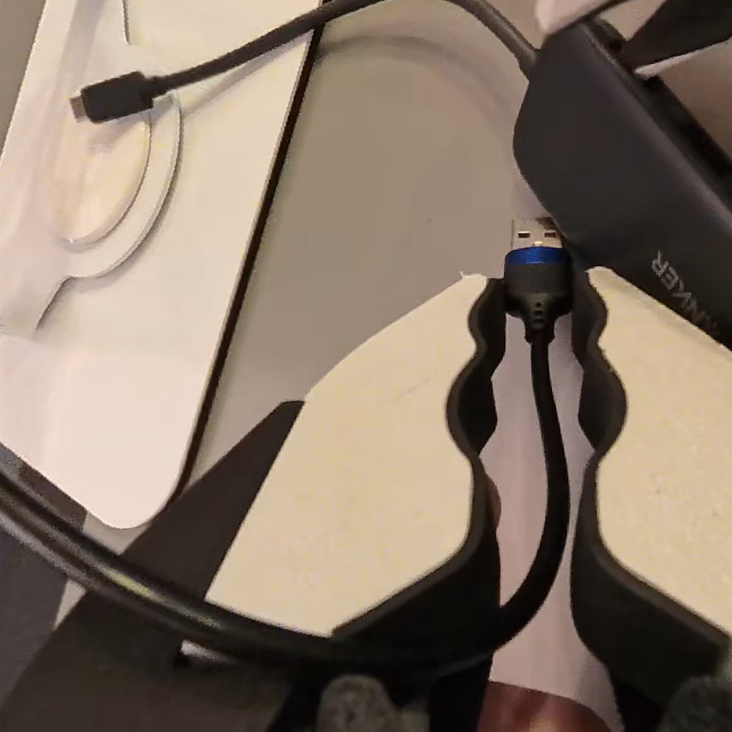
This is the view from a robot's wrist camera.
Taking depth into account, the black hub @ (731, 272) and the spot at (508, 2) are 4.2 inches apart.
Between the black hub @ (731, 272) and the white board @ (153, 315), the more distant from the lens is the white board.
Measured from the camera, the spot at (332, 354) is 7.7 inches away.
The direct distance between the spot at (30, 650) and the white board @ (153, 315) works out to 5.1 inches.
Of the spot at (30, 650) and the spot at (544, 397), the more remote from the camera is the spot at (30, 650).
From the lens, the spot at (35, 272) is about 11.5 inches away.
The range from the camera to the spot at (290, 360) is 8.2 inches.
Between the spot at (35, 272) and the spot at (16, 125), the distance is 2.9 inches.
